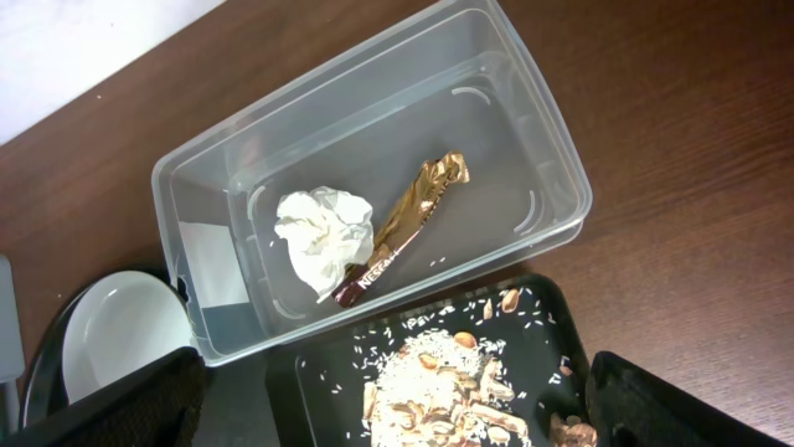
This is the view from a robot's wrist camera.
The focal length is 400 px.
**Would the white tissue remain out ahead of the end effector after it moves 600mm forward? Answer yes or no.**
no

**left or right for the white tissue**
left

